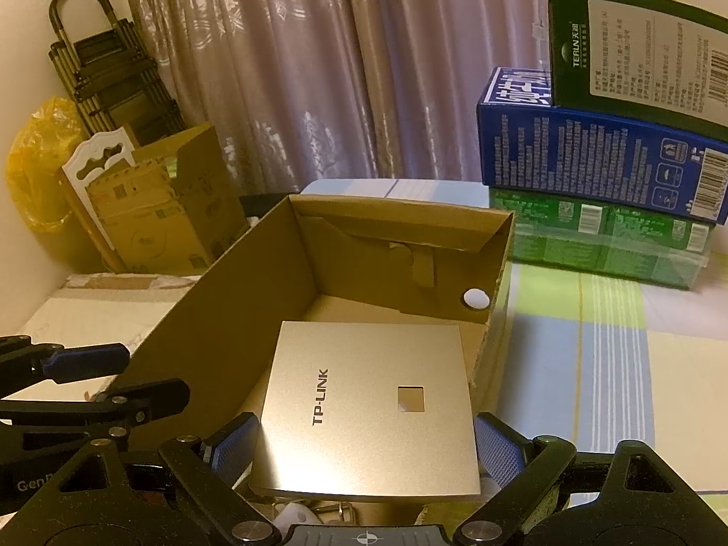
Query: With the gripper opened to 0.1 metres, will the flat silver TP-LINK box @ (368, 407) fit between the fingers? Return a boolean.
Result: true
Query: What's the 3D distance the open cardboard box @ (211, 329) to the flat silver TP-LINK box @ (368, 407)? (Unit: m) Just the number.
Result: 0.20
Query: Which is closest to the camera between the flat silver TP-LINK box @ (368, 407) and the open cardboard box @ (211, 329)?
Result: flat silver TP-LINK box
